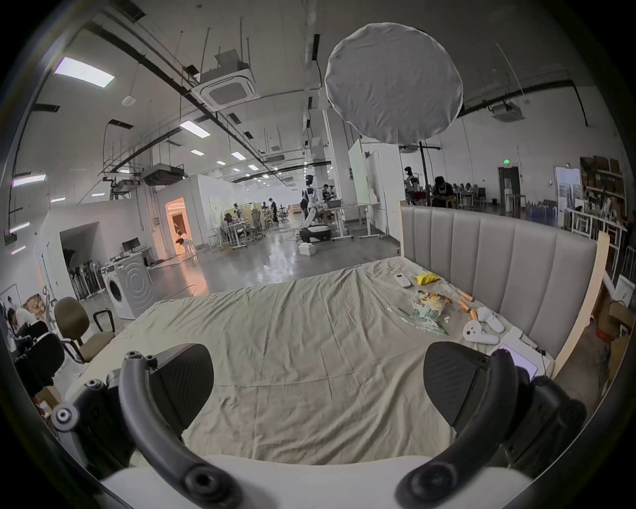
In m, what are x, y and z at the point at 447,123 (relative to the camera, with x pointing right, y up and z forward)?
(0.791, 0.802, 0.780)

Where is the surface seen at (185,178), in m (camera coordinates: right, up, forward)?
(-5.309, 3.036, 5.874)

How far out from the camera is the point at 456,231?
679 mm

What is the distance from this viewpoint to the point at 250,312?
87.8 centimetres

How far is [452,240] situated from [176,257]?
25.404 feet

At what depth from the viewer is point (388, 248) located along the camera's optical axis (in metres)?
3.020

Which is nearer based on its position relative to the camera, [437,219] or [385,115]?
[437,219]

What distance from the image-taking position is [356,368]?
0.475 meters

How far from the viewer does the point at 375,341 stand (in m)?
0.570

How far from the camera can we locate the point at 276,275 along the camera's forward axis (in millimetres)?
2762

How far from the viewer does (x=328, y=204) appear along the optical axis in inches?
164.60

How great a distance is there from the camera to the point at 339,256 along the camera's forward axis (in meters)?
3.102

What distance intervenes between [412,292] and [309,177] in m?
3.912

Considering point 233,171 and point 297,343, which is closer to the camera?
point 297,343

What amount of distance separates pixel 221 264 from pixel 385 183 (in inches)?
153.85

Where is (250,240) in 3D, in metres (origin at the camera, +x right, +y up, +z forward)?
(-2.259, 0.486, 6.010)

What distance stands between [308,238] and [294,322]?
3.542m

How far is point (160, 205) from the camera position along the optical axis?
5706 mm

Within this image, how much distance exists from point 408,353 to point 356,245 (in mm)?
3143

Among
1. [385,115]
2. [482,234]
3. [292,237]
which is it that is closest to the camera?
[482,234]

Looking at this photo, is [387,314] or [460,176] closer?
[387,314]

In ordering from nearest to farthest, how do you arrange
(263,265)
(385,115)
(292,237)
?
(385,115) → (263,265) → (292,237)

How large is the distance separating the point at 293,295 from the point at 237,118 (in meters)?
8.097
